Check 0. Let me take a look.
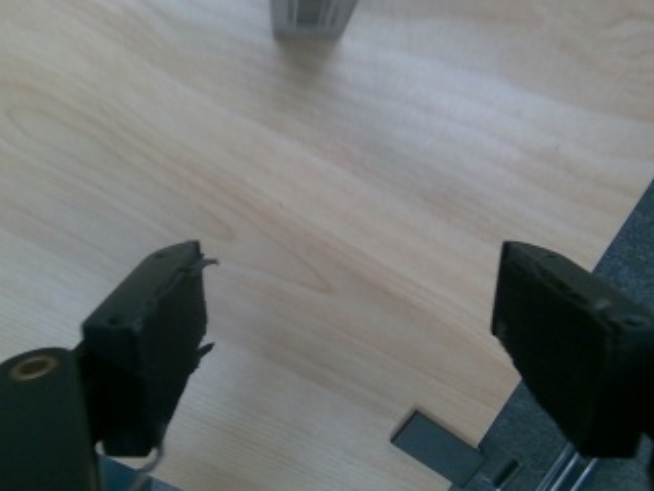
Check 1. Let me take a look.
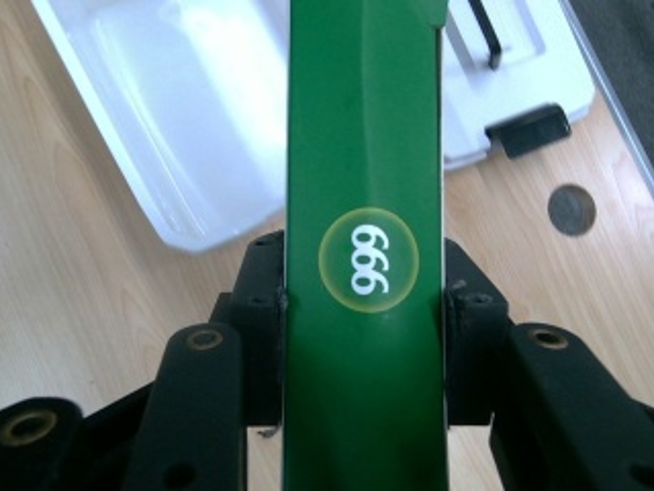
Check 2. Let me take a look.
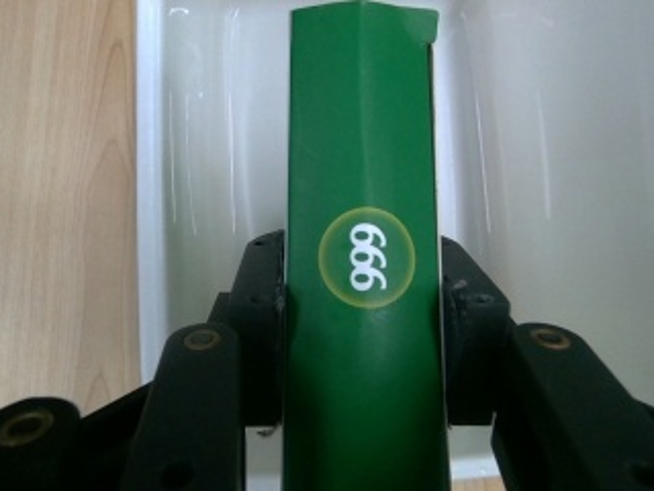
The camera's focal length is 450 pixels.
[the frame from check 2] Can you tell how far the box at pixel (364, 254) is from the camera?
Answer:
approximately 7.9 cm
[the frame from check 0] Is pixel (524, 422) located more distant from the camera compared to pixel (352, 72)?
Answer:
yes
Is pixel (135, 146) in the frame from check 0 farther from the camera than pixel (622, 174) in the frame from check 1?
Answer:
no
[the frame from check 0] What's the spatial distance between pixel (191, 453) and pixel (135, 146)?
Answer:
approximately 14.2 cm
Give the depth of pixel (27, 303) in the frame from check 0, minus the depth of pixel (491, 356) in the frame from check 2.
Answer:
11.2 cm
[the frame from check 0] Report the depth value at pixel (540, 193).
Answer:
approximately 19.4 cm
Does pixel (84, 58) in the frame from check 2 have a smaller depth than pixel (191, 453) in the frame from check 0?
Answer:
no
